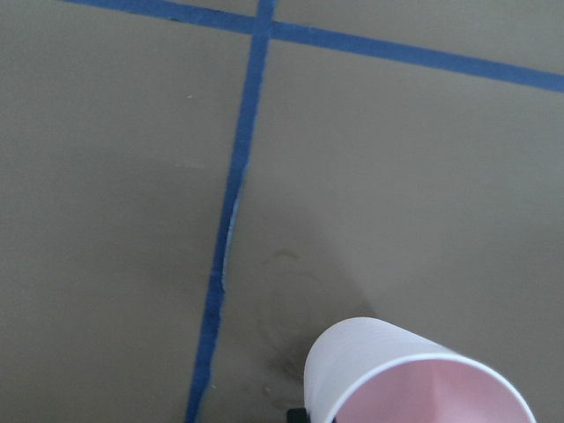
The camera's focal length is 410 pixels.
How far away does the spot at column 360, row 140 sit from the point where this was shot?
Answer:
roughly 228 mm
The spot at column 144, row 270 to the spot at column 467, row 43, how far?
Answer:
roughly 220 mm
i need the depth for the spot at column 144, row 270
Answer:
roughly 221 mm
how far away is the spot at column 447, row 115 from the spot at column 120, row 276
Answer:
roughly 201 mm
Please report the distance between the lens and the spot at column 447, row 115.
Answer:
roughly 231 mm
